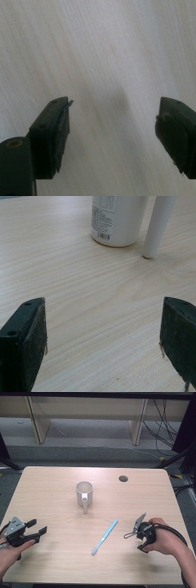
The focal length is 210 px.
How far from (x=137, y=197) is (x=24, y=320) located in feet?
0.729

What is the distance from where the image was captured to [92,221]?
0.288 meters

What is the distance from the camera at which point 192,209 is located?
46.0cm

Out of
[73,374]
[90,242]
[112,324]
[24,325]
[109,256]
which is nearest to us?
[24,325]

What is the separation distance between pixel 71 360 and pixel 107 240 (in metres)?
0.179

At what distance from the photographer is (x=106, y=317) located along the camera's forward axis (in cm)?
19.5

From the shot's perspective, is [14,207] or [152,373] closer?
[152,373]

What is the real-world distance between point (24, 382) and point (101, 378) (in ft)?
0.290

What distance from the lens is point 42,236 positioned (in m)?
0.306

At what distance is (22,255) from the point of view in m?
0.263

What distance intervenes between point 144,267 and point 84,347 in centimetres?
14.2

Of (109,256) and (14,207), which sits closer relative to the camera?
(109,256)

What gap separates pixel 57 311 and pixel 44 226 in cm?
19.0

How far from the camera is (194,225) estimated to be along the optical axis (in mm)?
389

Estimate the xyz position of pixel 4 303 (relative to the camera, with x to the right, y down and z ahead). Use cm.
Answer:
(-8.8, 0.9, 19.5)

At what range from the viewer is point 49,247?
28.3 centimetres

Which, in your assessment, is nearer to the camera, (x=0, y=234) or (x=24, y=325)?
(x=24, y=325)

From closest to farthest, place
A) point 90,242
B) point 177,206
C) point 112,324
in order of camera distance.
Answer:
point 112,324, point 90,242, point 177,206

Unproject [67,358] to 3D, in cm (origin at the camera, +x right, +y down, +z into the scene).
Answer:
(-2.3, 4.8, 15.8)

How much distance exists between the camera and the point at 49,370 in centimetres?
14.8

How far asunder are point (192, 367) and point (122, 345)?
0.097m

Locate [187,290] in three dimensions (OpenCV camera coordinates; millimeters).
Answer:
(97, -4, 237)

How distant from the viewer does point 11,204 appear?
1.313ft
